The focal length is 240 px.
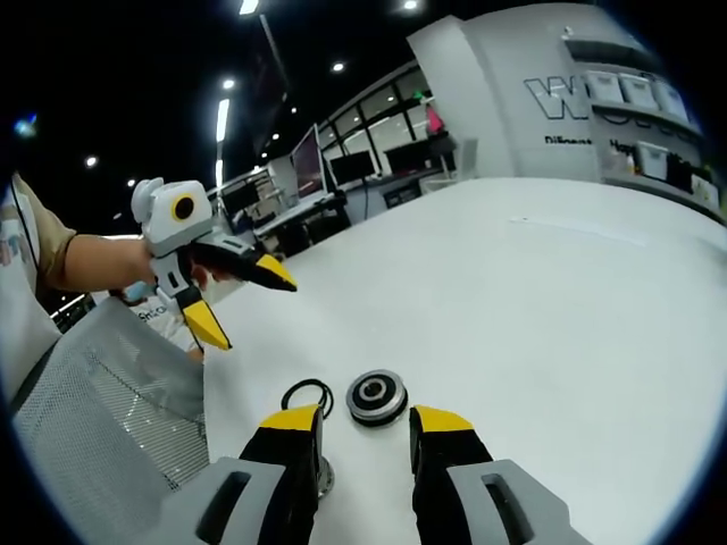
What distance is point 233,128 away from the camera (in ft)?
8.634

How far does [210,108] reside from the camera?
1835 millimetres

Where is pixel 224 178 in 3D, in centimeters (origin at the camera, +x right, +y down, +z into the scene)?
(-295.0, -223.6, 395.9)

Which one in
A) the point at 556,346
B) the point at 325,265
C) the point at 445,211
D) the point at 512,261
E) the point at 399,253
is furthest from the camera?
the point at 445,211

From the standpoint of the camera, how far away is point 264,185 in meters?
4.008

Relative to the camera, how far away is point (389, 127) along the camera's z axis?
321.0cm

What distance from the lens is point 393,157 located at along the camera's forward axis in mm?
2875

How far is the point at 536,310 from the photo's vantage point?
188 millimetres

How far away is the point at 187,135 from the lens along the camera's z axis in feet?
6.856

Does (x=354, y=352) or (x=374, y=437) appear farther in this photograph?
(x=354, y=352)

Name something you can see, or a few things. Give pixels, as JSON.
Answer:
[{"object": "rings", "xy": [308, 393]}]

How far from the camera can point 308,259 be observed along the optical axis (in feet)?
1.813

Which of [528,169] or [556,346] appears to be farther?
[528,169]

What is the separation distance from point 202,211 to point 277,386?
0.637ft

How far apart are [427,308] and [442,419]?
0.574 ft

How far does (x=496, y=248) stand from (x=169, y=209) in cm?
41.3

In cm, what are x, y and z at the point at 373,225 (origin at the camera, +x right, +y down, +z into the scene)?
(1.7, -17.1, 65.3)

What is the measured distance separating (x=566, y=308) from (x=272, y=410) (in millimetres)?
292
